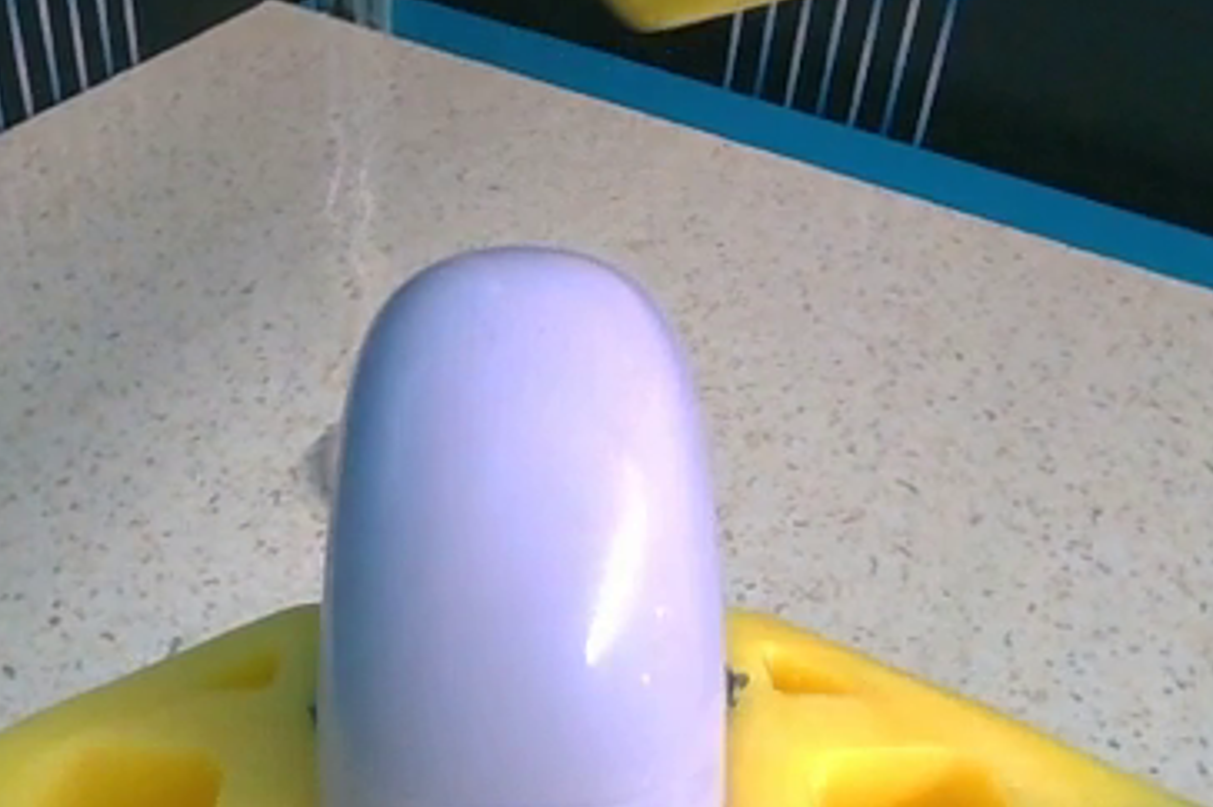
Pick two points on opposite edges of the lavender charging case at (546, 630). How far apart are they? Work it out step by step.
Physical size ~ 1.9 cm
Endpoints: (321, 630), (724, 630)
Size in pixels = 724 - 321 = 403 px
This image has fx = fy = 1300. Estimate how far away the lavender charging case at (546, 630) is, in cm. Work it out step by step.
Depth = focal length * physical size / size in pixels = 1300 * 1.9 / 403 = 6.1 cm
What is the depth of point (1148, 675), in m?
0.394
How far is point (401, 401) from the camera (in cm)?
6.4
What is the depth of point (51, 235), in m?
0.565
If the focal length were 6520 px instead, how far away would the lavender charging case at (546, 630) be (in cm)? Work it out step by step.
Depth = focal length * physical size / size in pixels = 6520 * 1.9 / 403 = 30.7 cm
